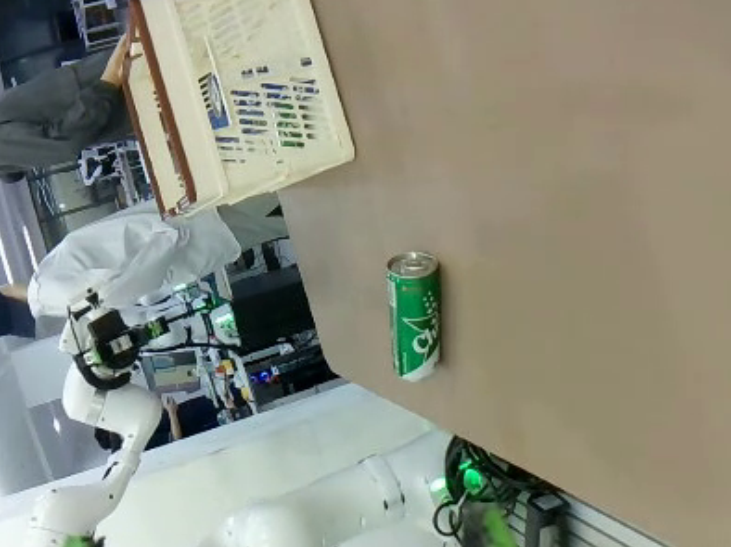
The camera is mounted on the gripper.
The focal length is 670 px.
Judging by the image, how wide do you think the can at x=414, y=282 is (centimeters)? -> 5.0 cm
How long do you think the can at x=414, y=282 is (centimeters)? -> 13.7 cm
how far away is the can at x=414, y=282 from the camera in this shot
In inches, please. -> 25.5 in
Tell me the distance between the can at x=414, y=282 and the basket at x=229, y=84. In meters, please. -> 0.308 m
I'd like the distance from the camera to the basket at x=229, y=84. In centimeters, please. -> 70.7 cm
